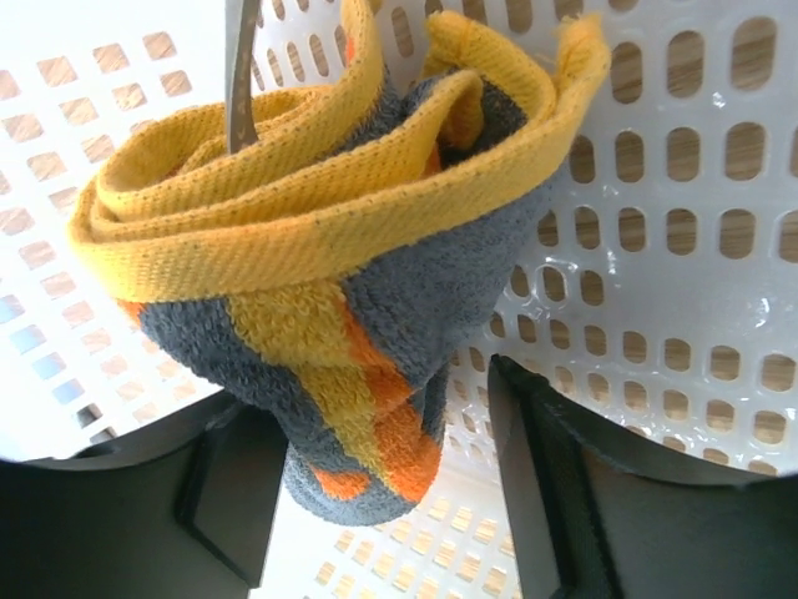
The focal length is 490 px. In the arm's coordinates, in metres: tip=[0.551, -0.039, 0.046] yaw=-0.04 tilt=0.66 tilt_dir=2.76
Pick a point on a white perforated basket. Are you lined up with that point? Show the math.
White perforated basket: pixel (698, 250)
Going straight down, the gripper lands at: (430, 321)
Error right in the picture ≈ 0.064 m
Error up in the picture ≈ 0.053 m
Picture right, in the arm's axes = (cos(yaw), sin(yaw)) = (cos(-0.04), sin(-0.04)) = (0.999, -0.040)
Picture up, in the arm's axes = (-sin(yaw), cos(yaw)) = (0.040, 0.999)
Move = error right × picture right + error up × picture up = 0.064 × (0.999, -0.040) + 0.053 × (0.040, 0.999) = (0.066, 0.050) m
Target = tip + move = (0.551, -0.039) + (0.066, 0.050) = (0.617, 0.011) m
Length of the move = √(0.066² + 0.050²) = 0.083 m
Lined up (within 0.02 m)? 0.083 ≥ 0.02, so no
